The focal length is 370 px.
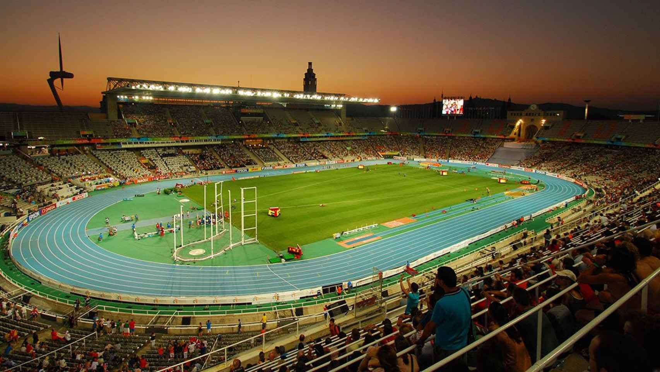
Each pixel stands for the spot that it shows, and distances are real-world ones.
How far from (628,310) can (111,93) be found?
7376 centimetres

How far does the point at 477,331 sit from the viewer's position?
5.86 m

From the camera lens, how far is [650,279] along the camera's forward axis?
134 inches

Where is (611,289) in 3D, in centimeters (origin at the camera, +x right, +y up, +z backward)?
(378, -138, -502)

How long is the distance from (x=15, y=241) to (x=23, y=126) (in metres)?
34.2

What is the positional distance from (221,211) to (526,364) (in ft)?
118

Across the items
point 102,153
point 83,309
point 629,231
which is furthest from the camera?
point 102,153

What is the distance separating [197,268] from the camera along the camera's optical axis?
2492 centimetres

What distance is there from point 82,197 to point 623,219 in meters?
50.3

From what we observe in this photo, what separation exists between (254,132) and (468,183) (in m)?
44.8

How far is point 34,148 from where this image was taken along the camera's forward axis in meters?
51.8

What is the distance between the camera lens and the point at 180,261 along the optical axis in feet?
85.1

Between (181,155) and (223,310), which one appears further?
(181,155)

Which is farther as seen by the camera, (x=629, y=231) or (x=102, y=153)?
(x=102, y=153)

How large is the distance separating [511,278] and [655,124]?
76052 mm

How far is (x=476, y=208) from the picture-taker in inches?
1578

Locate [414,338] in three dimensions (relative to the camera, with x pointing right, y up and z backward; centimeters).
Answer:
(135, -244, -600)

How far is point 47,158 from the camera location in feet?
168

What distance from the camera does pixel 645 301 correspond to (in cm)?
373

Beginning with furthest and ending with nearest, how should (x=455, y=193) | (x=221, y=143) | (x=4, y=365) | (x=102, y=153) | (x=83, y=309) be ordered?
(x=221, y=143)
(x=102, y=153)
(x=455, y=193)
(x=83, y=309)
(x=4, y=365)

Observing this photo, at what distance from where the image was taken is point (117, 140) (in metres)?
61.1

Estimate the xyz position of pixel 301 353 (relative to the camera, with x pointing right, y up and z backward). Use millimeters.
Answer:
(-641, -3722, -8328)

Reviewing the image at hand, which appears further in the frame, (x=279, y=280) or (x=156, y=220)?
(x=156, y=220)
